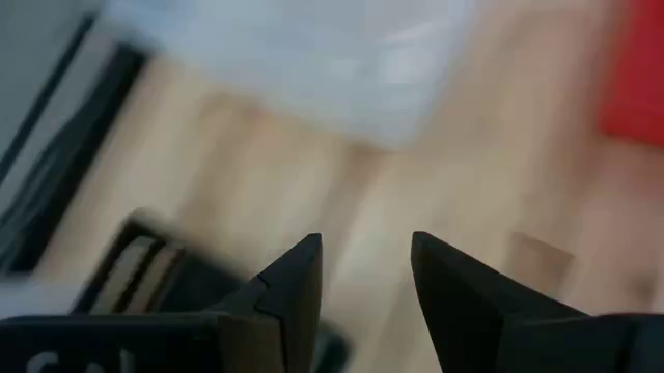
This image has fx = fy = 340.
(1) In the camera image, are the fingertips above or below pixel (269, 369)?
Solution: above
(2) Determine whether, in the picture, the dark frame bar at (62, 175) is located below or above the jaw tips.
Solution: above
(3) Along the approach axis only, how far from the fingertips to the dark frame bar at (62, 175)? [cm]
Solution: 17.9 cm
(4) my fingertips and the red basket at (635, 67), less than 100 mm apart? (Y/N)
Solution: N
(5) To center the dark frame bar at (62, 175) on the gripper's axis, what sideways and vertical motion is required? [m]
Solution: left 0.248 m and down 0.031 m
